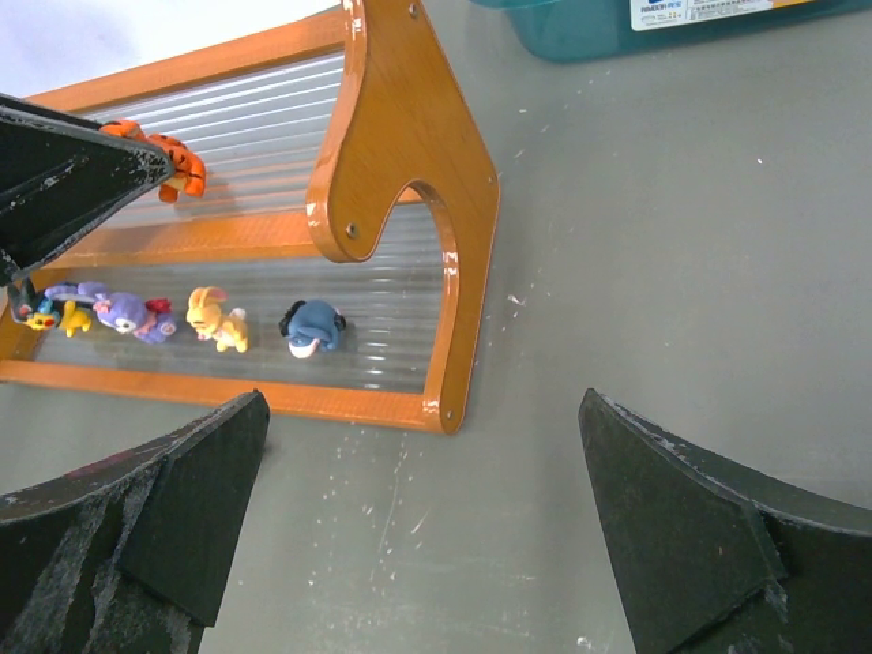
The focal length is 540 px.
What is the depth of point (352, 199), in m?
0.214
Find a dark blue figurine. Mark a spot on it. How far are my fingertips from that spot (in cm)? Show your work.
Where the fingertips would meet: at (422, 404), depth ~ 14.9 cm
Dark blue figurine: at (314, 326), depth ~ 34.8 cm
Ahead = object depth - fingertip depth = 34.8 - 14.9 = 19.9 cm
Right of the fingertips ~ -7.6 cm
Down from the fingertips ~ -2.4 cm
Total distance = sqrt(ahead**2 + right**2 + down**2) = sqrt(19.9**2 + (-7.6)**2 + (-2.4)**2) = 21.4 cm
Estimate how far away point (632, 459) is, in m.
0.114
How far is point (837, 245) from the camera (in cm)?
28.8
